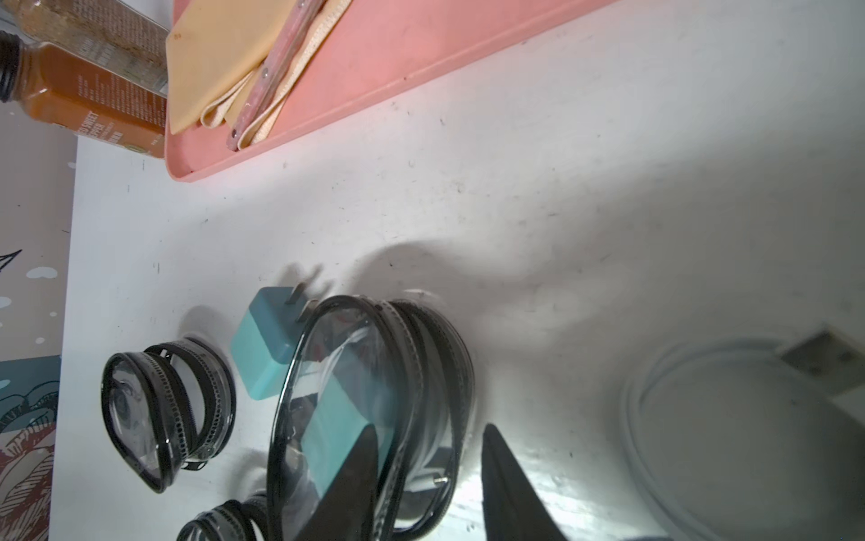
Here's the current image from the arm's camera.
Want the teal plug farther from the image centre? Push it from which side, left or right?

right

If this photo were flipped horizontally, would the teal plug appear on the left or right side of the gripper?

right

